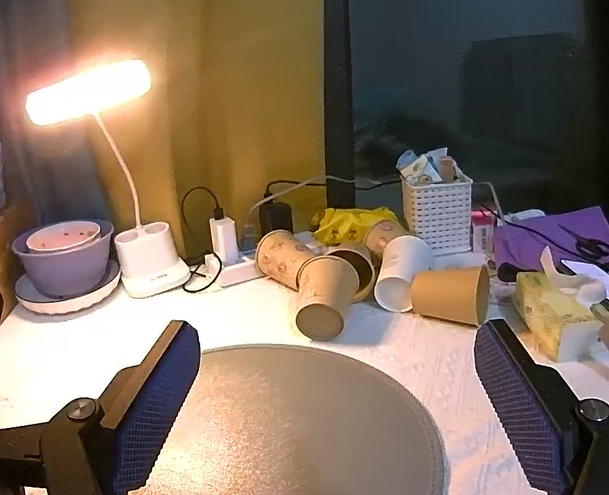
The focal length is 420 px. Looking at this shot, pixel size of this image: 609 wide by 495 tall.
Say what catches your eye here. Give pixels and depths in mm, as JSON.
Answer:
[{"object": "patterned brown cup", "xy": [325, 296], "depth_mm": 437}, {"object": "power strip", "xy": [234, 268], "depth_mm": 591}, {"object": "white cup", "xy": [400, 281], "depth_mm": 467}, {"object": "round grey mat", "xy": [289, 457], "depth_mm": 293}, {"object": "tissue pack", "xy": [553, 309], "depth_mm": 366}, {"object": "lit desk lamp", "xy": [89, 92], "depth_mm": 405}]

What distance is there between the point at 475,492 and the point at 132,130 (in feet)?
1.912

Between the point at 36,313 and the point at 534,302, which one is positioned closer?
the point at 534,302

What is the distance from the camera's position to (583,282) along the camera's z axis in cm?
36.7

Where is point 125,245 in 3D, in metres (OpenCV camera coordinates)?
(-0.264, 0.001, 0.575)

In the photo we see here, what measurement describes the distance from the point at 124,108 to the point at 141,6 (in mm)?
146

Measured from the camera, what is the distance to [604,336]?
31.2 centimetres

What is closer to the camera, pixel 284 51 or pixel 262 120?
pixel 284 51

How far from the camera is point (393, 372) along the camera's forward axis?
1.260ft

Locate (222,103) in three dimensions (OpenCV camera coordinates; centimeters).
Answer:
(-12.3, -20.9, 58.2)

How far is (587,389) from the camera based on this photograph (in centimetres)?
30.3

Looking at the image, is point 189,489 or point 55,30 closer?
point 189,489

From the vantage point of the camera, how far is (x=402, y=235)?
563 mm

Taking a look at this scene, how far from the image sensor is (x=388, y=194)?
2.366 feet

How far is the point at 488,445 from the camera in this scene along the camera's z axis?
0.277 metres

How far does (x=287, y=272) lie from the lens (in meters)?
0.544

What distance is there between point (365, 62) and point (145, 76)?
1.485 ft

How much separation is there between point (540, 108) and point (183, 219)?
36.08 inches
